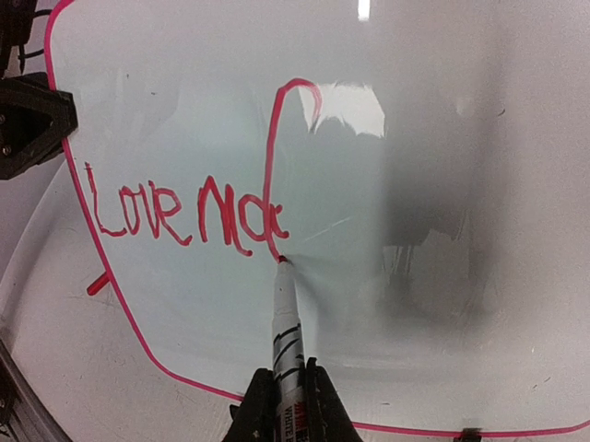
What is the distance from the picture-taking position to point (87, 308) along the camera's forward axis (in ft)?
1.116

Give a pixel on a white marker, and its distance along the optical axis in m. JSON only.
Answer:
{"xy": [288, 322], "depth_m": 0.105}

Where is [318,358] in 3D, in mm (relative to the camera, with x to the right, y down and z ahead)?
(16, 73, 160)

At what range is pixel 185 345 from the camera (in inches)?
7.89

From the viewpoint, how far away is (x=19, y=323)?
14.93 inches

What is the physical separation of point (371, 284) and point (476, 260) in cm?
4.4

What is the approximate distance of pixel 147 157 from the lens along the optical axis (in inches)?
5.47

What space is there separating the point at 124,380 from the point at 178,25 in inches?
12.86

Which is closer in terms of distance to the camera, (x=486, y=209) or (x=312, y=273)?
(x=486, y=209)

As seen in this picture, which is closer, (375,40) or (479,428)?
(375,40)

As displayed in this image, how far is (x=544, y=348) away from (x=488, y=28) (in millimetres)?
140

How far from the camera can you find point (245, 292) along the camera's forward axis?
15.5cm

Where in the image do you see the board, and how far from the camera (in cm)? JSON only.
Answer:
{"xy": [442, 110], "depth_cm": 8.9}

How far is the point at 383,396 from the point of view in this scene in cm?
15.8

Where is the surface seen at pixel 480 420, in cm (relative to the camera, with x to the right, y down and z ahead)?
(11.7, 12.0, 14.2)

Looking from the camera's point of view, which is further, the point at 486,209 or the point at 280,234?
the point at 280,234

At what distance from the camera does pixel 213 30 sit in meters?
0.101

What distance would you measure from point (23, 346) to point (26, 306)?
0.071 metres

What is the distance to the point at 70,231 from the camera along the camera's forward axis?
1.405 ft
